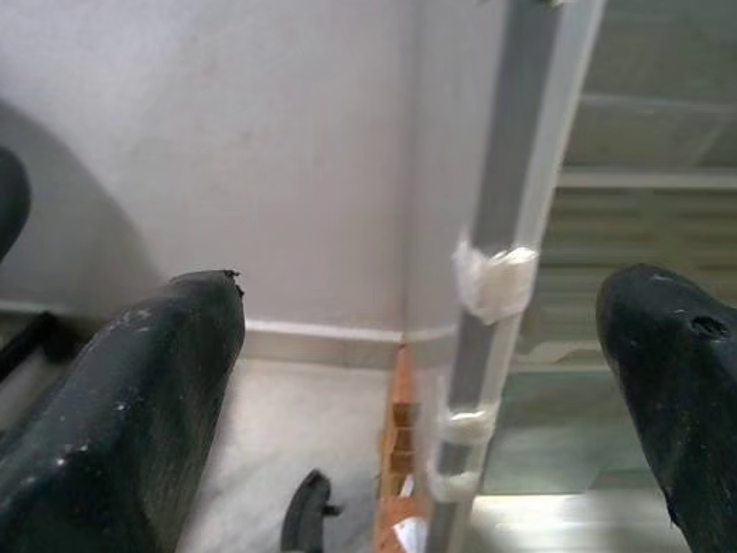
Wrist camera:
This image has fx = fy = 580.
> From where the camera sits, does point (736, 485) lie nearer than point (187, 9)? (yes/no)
yes
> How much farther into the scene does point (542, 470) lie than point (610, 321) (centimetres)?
I'd say 47.7 centimetres.
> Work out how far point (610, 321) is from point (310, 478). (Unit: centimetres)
About 84.4 centimetres, straight-line.
